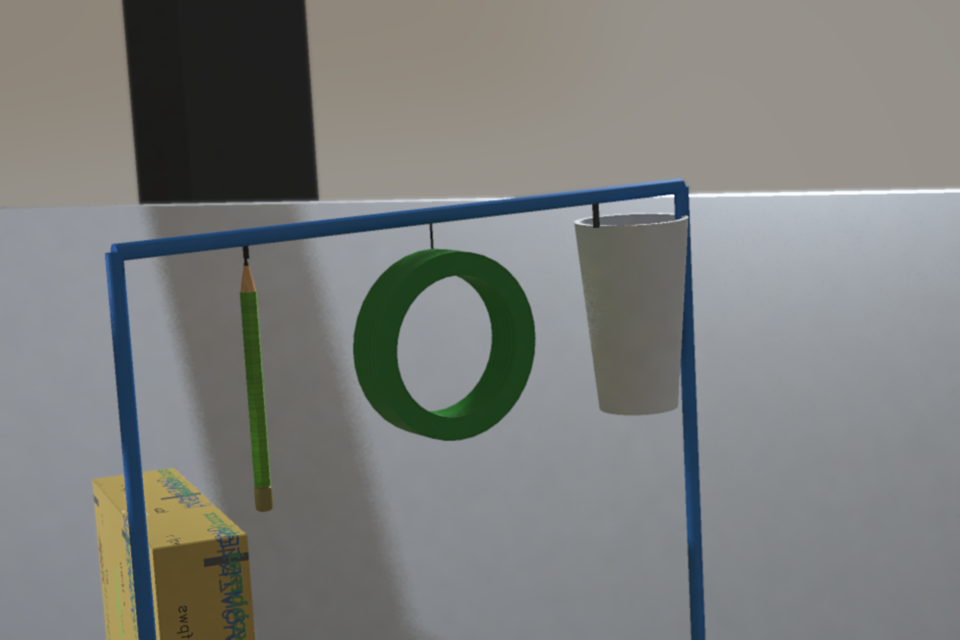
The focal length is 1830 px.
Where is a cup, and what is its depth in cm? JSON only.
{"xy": [634, 308], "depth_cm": 104.7}
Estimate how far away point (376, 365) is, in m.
0.946
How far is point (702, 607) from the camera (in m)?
1.111
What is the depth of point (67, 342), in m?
1.770
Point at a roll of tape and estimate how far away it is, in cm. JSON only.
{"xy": [503, 357], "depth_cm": 100.2}
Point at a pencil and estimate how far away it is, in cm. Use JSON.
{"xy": [255, 392], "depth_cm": 93.2}
